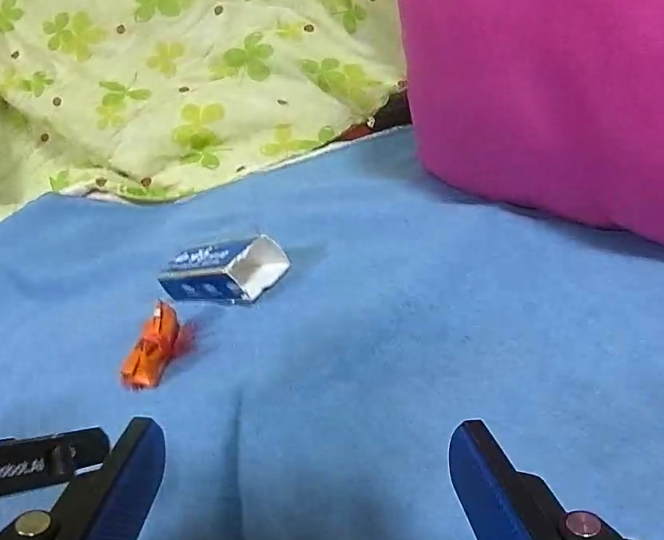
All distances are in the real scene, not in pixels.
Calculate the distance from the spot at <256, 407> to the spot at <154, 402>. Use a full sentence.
The spot at <256, 407> and the spot at <154, 402> sit about 8.7 cm from each other.
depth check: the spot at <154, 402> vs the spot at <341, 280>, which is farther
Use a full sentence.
Between the spot at <154, 402> and the spot at <341, 280>, the more distant from the lens is the spot at <341, 280>.
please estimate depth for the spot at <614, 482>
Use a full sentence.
The camera sees the spot at <614, 482> at a depth of 18.8 cm.
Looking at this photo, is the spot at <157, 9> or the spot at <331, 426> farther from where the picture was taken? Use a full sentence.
Seen from the camera, of the spot at <157, 9> and the spot at <331, 426> the further one is the spot at <157, 9>.
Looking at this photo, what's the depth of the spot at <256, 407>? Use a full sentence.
The spot at <256, 407> appears at a camera distance of 28.8 cm.
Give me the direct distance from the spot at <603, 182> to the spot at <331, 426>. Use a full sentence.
Going straight from the spot at <603, 182> to the spot at <331, 426> covers 24.4 cm.
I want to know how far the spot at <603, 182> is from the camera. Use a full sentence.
From the viewpoint of this photo, the spot at <603, 182> is 30.1 cm away.
